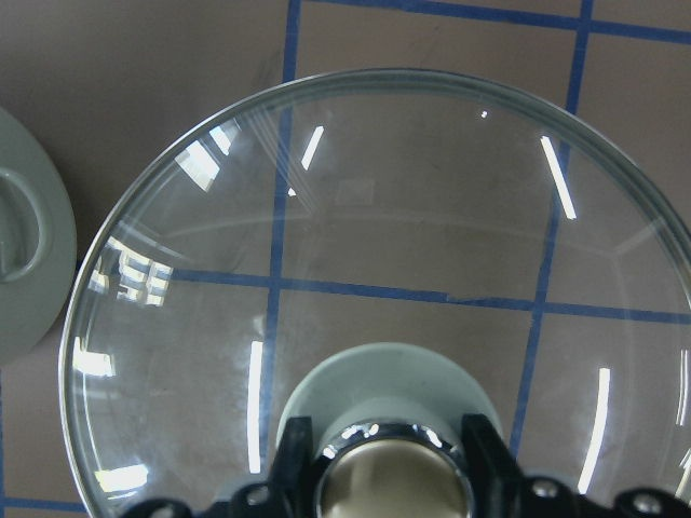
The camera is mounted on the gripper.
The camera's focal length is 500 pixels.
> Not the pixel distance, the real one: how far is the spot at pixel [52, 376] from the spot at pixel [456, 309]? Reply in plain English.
The distance separating the spot at pixel [52, 376] and the spot at pixel [456, 309] is roughly 14.4 inches.
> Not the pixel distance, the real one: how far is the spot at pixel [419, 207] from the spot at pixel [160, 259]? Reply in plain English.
The distance separating the spot at pixel [419, 207] and the spot at pixel [160, 259] is roughly 8.6 inches.
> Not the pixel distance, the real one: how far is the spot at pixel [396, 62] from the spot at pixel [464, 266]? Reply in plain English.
The distance separating the spot at pixel [396, 62] and the spot at pixel [464, 266] is roughly 7.1 inches.
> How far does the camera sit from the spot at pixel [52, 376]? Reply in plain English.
The range from the camera to the spot at pixel [52, 376] is 17.5 inches.
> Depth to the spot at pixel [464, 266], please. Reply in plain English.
The spot at pixel [464, 266] sits 17.2 inches from the camera.
